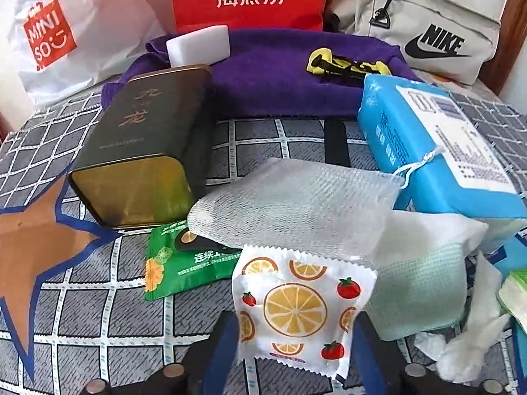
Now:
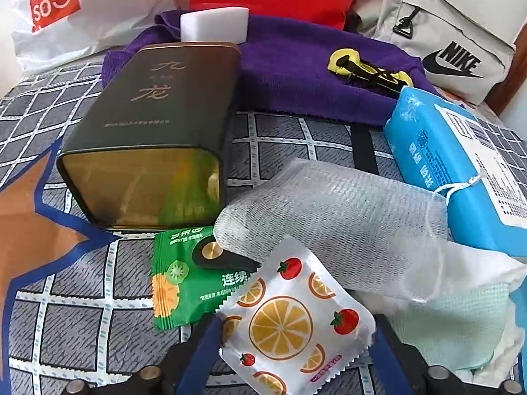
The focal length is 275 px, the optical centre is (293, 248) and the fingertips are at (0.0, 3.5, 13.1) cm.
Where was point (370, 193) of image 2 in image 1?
[324, 180]
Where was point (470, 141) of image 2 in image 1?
[432, 115]
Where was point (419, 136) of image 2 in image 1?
[381, 118]
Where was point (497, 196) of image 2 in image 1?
[458, 161]
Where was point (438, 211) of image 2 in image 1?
[392, 187]
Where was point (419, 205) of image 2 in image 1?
[372, 185]
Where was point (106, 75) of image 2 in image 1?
[105, 104]
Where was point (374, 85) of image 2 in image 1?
[348, 79]
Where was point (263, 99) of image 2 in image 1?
[237, 108]
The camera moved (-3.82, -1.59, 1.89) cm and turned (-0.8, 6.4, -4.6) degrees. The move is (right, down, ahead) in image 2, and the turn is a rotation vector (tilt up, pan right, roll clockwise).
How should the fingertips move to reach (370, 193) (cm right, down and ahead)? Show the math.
In image 1: (324, 180)
Lens distortion: small
With the camera's turn undone = (324, 180) rotated by (0.8, -6.4, 4.6) degrees = (299, 178)
Disparity in x = 299 − 370 = -71 px
Pixels from centre = 299 − 293 = 6 px
Depth = (focal length × move right − pixels from centre × move ahead) / disparity = (275 × (-3.82) − 6 × 1.89) / (-71) = (-1050.5 − 11.34) / (-71) = -1061.84 / (-71) = 15.0 cm
Right of the camera ≈ 4.4 cm
Down from the camera ≈ -3.1 cm
From the fingertips = (right, down, depth) − fingertips = (4.4, -3.1, 15.0) − (0.0, 3.5, 13.1) = (4.4, -6.6, 1.9) cm
If I closed now, would that point be between the fingertips? no
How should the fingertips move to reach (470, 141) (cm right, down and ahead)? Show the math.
In image 1: (432, 115)
Lens distortion: too large to triangulate
Depth ≈ 16.1 cm
Right of the camera ≈ 13.0 cm
Down from the camera ≈ -7.9 cm
From the fingertips = (right, down, depth) − fingertips = (13.0, -7.9, 16.1) − (0.0, 3.5, 13.1) = (13.0, -11.4, 3.0) cm
If I closed now, would that point be between the fingertips? no
